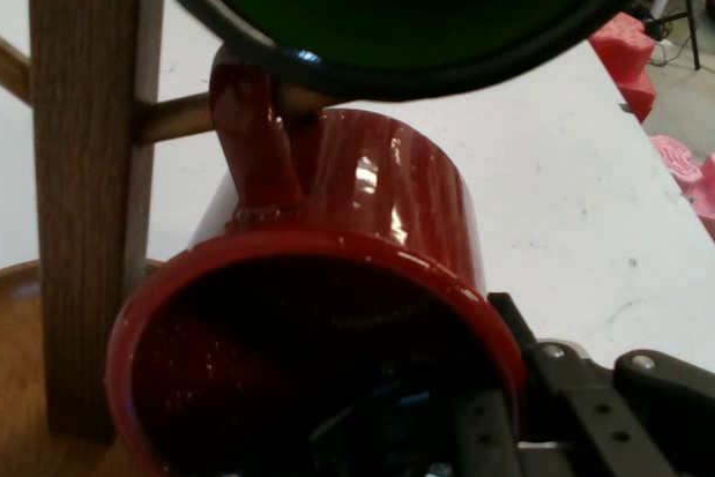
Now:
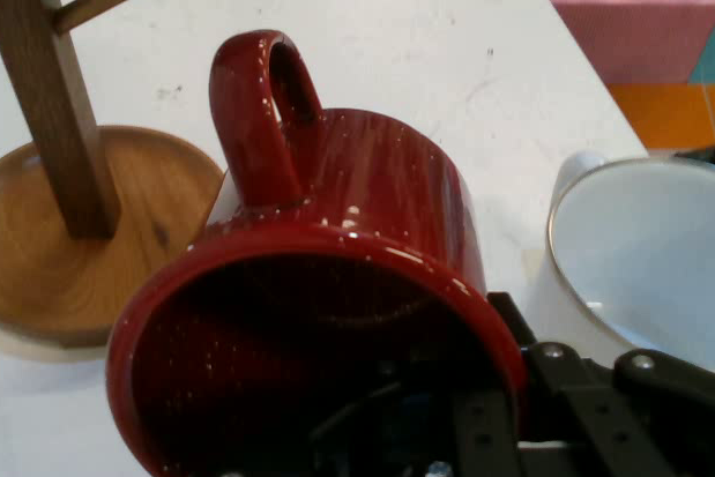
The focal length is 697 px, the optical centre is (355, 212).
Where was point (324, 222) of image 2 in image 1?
moved
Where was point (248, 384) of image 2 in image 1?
moved
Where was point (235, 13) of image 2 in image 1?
hidden
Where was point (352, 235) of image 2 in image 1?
moved
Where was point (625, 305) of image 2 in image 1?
out of view
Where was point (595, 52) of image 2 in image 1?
hidden
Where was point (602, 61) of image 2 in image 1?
hidden
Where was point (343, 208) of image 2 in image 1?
moved
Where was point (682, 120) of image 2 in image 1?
out of view
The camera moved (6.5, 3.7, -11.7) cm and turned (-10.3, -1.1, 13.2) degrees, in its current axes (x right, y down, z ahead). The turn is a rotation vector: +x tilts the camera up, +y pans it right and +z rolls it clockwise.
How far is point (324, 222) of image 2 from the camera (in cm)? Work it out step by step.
Same point in image 1: it moved, so can't triangulate
Depth by eye ~ 12.5 cm
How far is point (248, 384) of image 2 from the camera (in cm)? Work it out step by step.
Same point in image 1: it moved, so can't triangulate
Depth by eye ~ 18.3 cm
